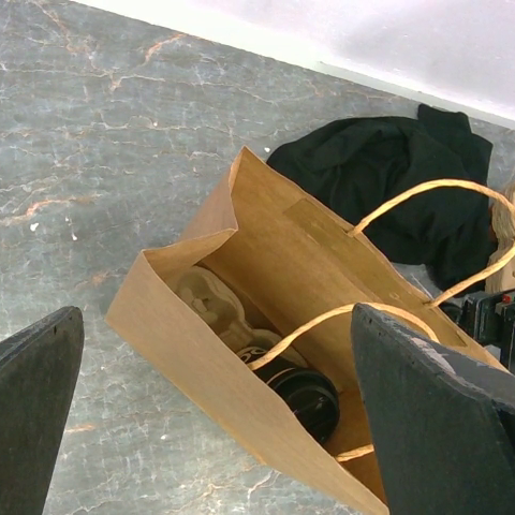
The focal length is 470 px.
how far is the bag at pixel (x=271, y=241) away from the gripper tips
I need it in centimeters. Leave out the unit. 23.6
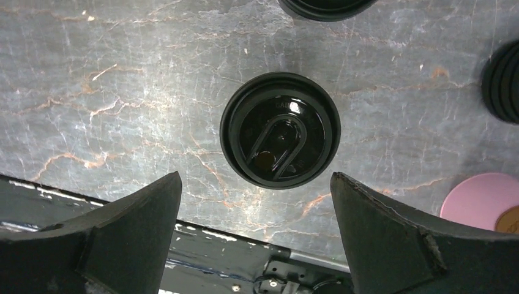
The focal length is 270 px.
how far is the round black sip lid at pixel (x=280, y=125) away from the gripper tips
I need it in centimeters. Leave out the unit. 5.1
